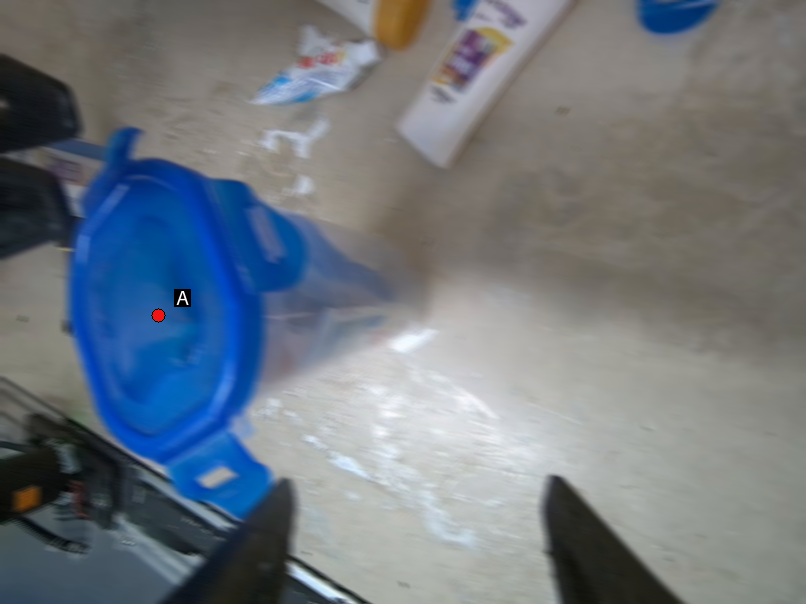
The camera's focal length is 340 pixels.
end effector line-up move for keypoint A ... 8 centimetres to the left, then 4 centimetres up
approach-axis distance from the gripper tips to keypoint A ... 3 centimetres
